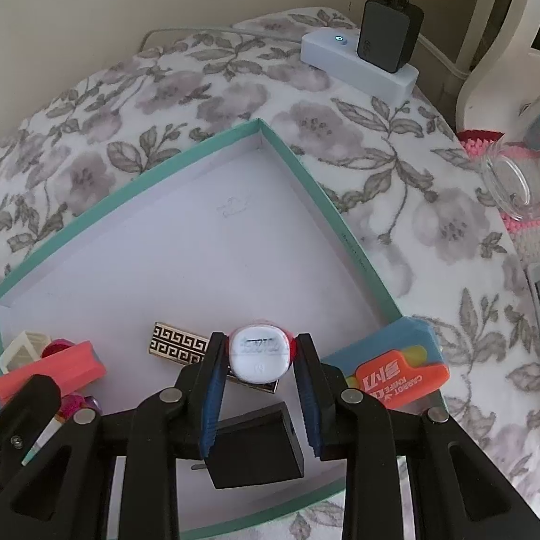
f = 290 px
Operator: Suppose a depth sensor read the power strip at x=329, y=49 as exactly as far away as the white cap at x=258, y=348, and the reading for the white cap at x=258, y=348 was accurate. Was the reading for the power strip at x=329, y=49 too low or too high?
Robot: too low
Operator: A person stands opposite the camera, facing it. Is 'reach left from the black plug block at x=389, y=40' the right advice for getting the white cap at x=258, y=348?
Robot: no
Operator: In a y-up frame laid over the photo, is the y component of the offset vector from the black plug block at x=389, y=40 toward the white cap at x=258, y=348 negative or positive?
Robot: negative
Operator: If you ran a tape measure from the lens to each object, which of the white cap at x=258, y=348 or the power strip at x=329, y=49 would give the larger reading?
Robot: the power strip
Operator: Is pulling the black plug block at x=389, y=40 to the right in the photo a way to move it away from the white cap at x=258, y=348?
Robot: yes
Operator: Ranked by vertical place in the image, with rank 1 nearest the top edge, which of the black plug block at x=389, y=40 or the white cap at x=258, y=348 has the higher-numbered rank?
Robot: the white cap
